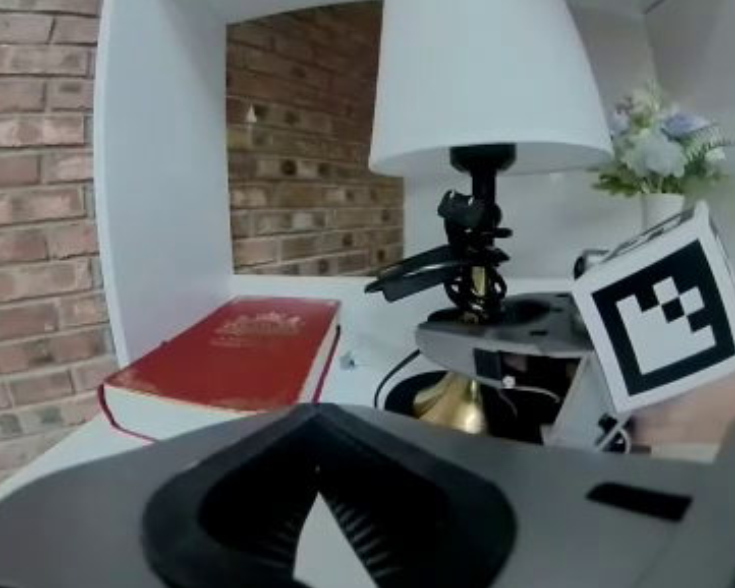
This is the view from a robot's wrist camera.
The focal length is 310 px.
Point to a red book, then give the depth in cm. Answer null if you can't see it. (233, 353), 27.7 cm
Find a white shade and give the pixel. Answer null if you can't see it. (479, 39)
